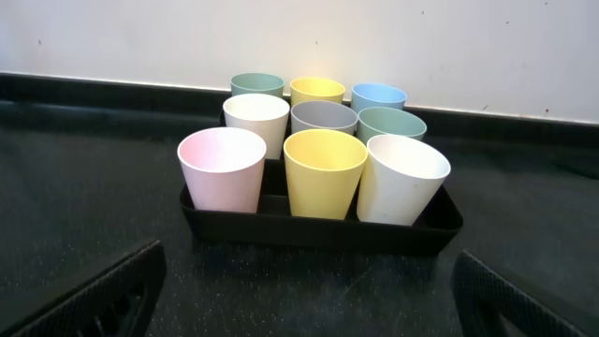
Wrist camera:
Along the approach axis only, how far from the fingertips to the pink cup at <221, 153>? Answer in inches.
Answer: 7.9 in
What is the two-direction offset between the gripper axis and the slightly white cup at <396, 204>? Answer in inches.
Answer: right by 3.2 in; down by 2.9 in
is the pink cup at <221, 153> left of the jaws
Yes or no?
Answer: yes
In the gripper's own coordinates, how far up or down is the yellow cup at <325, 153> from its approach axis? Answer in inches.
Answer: down by 2.1 in
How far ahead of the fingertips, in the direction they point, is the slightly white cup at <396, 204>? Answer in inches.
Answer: 6.4 in
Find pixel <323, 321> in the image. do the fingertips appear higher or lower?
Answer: higher
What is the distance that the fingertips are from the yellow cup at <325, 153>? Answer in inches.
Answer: 9.0 in
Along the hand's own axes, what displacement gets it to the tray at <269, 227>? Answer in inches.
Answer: left by 1.3 in; down by 3.9 in; forward by 6.0 in
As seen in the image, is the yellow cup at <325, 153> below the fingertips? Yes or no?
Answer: no
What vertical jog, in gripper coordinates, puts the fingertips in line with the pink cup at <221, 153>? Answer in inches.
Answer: down by 1.8 in
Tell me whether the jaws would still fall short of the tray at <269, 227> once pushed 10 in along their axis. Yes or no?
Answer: no
